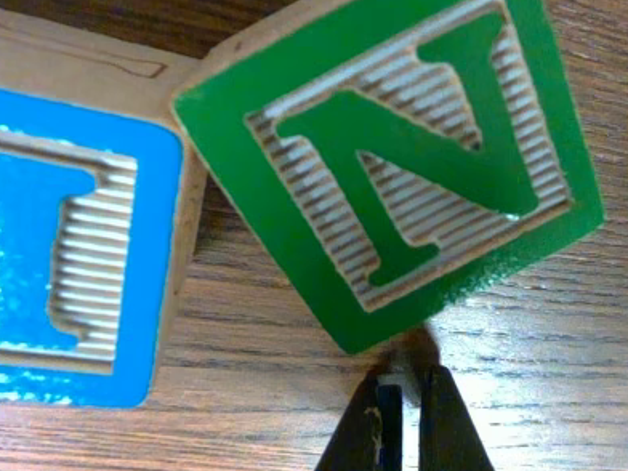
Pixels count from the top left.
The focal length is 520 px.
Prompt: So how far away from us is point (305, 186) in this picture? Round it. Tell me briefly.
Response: It's about 4 centimeters away.

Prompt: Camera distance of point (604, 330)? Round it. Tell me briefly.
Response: It's roughly 9 centimeters from the lens.

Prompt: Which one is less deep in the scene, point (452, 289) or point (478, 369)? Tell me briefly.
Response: Point (452, 289) is the nearer one.

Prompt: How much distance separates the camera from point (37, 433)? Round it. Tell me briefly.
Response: 10 centimeters from the camera.

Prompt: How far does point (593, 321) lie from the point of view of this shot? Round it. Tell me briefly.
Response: I'd say 9 centimeters.

